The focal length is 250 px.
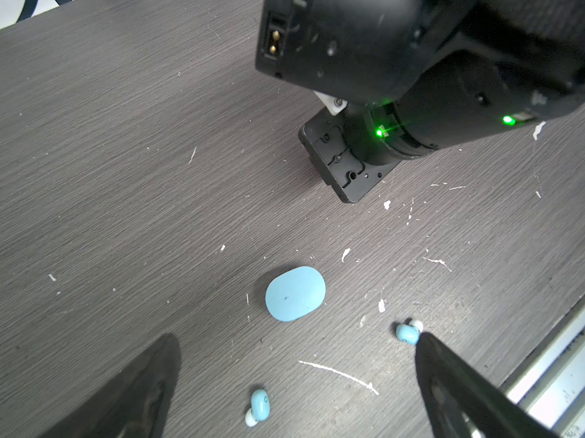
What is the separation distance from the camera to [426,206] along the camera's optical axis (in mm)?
288

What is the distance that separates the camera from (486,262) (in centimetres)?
27.1

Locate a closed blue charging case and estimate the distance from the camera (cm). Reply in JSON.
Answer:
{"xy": [295, 292], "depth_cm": 23.1}

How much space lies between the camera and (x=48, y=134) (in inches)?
12.08

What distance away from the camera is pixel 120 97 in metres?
0.325

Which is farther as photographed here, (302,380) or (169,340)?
(302,380)

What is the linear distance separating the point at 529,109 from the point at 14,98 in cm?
52.5

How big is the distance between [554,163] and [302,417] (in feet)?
1.331

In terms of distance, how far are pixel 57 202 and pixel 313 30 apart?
34.8 centimetres

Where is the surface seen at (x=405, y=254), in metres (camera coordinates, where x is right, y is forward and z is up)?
(0.124, 0.271, -0.036)

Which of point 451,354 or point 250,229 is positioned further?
point 250,229

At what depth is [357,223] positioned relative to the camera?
0.917ft

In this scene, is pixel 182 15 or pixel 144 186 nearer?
pixel 144 186

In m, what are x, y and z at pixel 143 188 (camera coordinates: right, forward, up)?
(-0.175, 0.287, 0.034)

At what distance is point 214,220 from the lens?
0.277 m

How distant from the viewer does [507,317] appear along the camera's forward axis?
256 millimetres

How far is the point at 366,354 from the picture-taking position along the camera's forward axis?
0.243 metres

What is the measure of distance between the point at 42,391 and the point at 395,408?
12.71 inches
